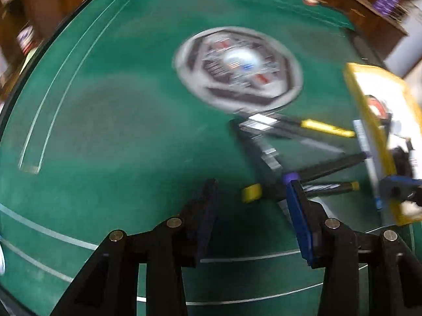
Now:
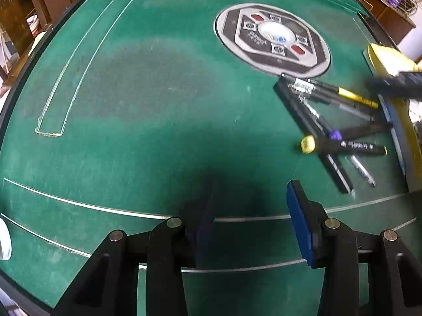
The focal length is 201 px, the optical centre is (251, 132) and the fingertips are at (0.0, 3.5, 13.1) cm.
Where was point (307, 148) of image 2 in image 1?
[248, 198]
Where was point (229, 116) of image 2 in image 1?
[177, 159]
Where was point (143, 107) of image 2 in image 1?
[104, 147]
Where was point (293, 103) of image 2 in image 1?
[246, 144]
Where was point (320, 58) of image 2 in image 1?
[288, 86]
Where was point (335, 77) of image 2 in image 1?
[304, 106]
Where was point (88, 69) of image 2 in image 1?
[60, 106]
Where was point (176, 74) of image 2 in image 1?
[134, 113]
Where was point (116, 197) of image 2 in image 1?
[84, 230]
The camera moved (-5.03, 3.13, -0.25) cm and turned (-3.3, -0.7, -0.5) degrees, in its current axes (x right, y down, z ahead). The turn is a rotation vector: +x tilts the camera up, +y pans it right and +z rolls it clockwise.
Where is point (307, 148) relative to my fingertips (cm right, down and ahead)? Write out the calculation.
In image 1: (248, 198)
Lens distortion: small
With the camera's turn undone = (248, 198) rotated by (3.3, 0.7, 0.5) degrees = (250, 185)
Shift in x = 250 - 307 = -57 px
Pixels from centre = 250 - 251 = -1 px
Depth = (focal length · move right - pixels from centre · move ahead) / shift = (201 · (-5.03) - (-1) · (-0.25)) / (-57) = (-1011.03 - 0.25) / (-57) = -1011.28 / (-57) = 17.7 cm
Right of the camera ≈ 5.1 cm
Down from the camera ≈ 1.5 cm
From the fingertips = (right, down, depth) - fingertips = (5.1, 1.5, 17.7) - (0.0, 3.5, 13.1) = (5.1, -2.0, 4.6) cm
Between the fingers? no
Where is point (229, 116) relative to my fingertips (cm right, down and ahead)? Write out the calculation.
In image 1: (177, 159)
Lens distortion: too large to triangulate
Depth ≈ 20.2 cm
Right of the camera = (x - centre x) · depth / focal length = (229 - 251) · 20.2 / 201 = -2.2 cm
Down from the camera = (y - centre y) · depth / focal length = (116 - 132) · 20.2 / 201 = -1.6 cm
From the fingertips = (right, down, depth) - fingertips = (-2.2, -1.6, 20.2) - (0.0, 3.5, 13.1) = (-2.2, -5.1, 7.1) cm
Between the fingers? no
